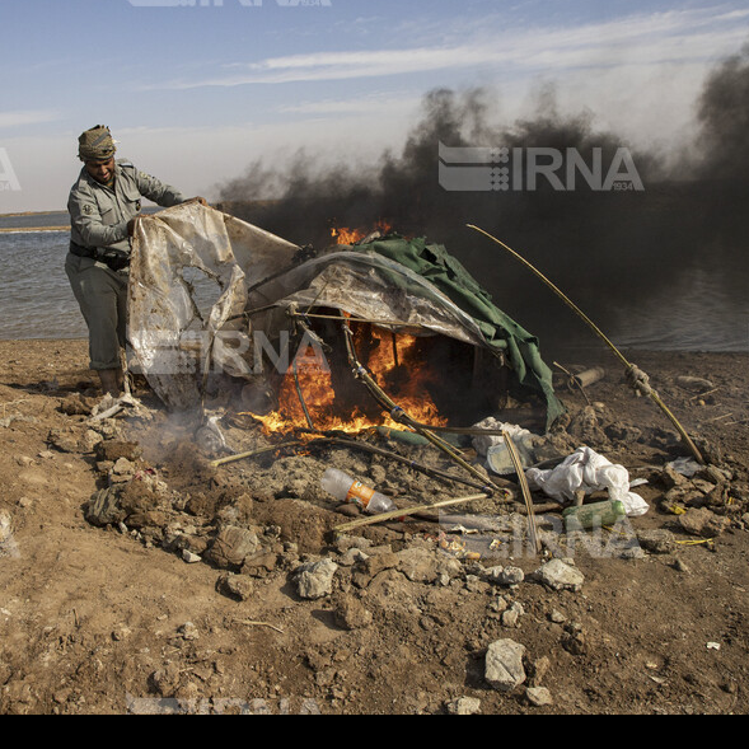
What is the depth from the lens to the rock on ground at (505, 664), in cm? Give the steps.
Edge pixels: (504, 638), (504, 690)
Real size parallel to the image plane ≈ 20.2 cm
Size in pixels = 690 − 638 = 52 px
Focal length ≈ 680 px
Depth = focal length × real size / size in pixels = 680 × 20.2 / 52 = 264.2 cm
